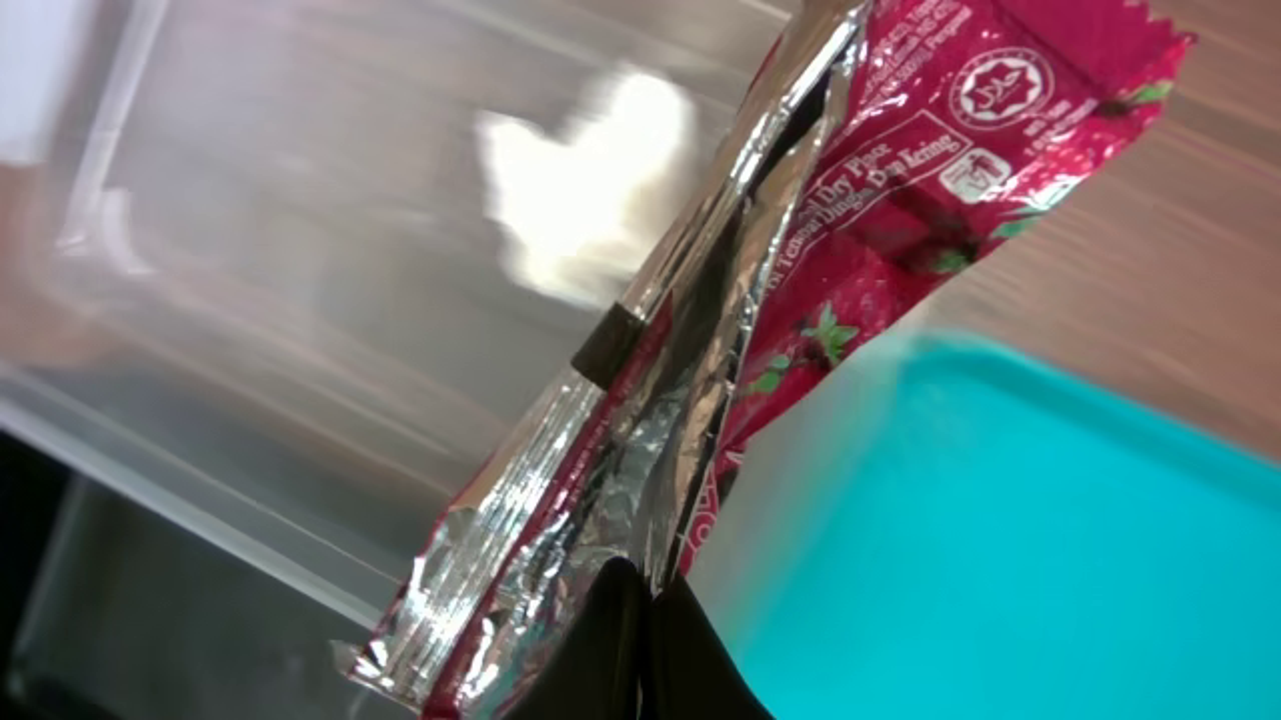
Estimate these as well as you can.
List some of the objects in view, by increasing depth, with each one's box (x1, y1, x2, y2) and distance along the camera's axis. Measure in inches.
1. blue plastic bin: [691, 334, 1281, 720], 9.5 in
2. clear plastic container: [0, 0, 787, 624], 10.8 in

